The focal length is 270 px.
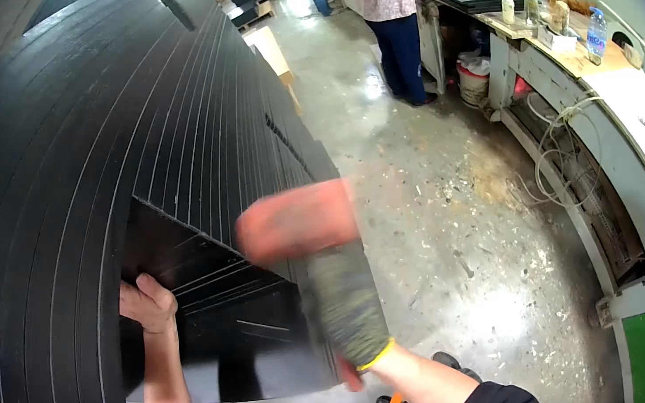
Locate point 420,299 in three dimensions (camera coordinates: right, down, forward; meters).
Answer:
(0.498, 0.479, 1.240)

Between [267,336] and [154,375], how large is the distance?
18.1 centimetres

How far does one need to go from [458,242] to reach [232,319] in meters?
1.21

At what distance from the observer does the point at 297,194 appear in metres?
0.25

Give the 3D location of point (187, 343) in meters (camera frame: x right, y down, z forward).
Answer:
(-0.245, 0.247, 0.393)

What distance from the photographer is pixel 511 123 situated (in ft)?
4.12

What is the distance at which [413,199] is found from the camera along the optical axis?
1495 millimetres

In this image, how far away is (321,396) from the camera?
1074mm

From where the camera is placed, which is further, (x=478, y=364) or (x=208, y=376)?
(x=478, y=364)

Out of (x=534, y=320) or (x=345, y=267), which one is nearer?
(x=345, y=267)

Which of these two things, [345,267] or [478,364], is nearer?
[345,267]

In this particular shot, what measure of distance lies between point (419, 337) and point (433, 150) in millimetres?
1100

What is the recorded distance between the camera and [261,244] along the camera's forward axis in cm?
25.1

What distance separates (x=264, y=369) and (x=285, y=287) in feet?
0.42

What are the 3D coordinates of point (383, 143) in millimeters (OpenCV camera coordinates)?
(394, -387, 1714)

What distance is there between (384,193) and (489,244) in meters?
0.68

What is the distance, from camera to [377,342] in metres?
0.24

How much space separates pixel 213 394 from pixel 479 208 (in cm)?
144.0

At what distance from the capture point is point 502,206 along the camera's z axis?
1250mm

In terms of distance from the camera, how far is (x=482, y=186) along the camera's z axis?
134.9cm

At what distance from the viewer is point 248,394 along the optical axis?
31.7 cm

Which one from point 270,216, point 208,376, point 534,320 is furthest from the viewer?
point 534,320

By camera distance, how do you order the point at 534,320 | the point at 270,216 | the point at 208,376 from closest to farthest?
the point at 270,216, the point at 208,376, the point at 534,320
